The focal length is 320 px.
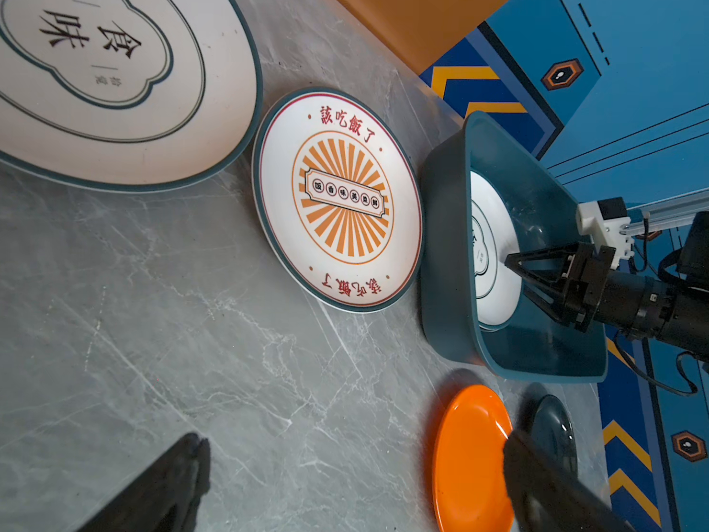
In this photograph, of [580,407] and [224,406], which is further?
[580,407]

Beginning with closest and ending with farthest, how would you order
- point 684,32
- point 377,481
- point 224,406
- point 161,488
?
point 161,488 → point 224,406 → point 377,481 → point 684,32

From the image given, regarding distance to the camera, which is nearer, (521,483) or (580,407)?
(521,483)

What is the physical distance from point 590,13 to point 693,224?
235 mm

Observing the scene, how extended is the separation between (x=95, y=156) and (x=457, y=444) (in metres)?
0.36

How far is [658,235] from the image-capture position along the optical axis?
67.8 centimetres

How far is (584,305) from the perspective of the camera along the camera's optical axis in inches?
13.45

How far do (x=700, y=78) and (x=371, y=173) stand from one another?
459 mm

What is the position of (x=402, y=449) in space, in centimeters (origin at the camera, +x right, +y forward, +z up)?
(4.2, 28.4, -15.2)

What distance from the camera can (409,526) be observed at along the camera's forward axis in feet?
0.90

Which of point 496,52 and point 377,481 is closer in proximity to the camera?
point 377,481

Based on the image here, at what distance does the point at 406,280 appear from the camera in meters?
0.30

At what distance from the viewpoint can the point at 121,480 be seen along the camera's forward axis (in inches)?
6.39

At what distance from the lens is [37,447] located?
146 mm

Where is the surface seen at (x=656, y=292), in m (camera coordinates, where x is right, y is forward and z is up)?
(0.305, 0.324, -0.025)

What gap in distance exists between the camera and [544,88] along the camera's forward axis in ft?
1.45

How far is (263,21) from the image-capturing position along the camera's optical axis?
10.64 inches

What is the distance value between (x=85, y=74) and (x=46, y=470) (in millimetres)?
190

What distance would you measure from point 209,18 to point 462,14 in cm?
28.2

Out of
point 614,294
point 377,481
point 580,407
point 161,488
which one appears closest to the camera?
point 161,488

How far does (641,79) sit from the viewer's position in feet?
1.38

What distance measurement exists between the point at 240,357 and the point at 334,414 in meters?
0.09

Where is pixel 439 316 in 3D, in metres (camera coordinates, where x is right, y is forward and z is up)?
(0.079, 0.299, -0.044)
